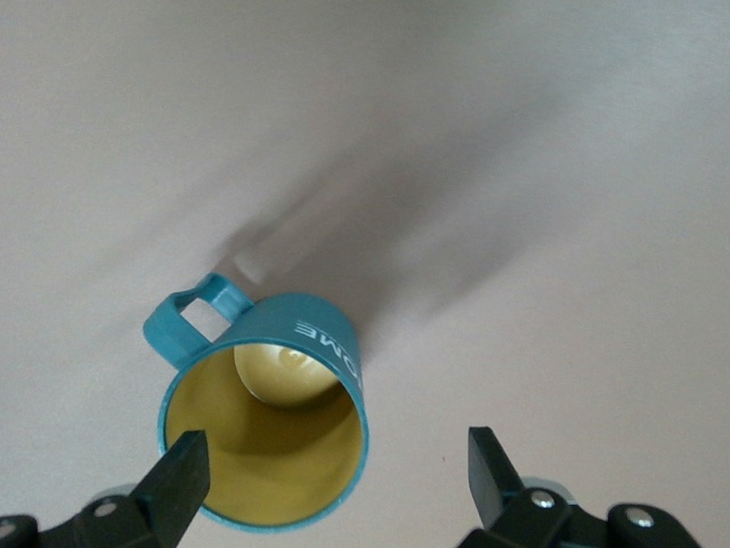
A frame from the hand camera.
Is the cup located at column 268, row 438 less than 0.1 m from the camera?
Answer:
nope
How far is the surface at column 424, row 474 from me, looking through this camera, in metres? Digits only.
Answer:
0.281
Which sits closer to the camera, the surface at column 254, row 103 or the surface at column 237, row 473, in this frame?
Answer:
surface at column 237, row 473
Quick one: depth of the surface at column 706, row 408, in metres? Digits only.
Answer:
0.281
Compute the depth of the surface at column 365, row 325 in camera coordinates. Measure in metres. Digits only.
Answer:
0.261
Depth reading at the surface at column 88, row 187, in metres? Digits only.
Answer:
0.239
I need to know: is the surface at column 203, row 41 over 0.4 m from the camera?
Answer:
nope
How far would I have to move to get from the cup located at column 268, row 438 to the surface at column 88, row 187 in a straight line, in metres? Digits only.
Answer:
0.168
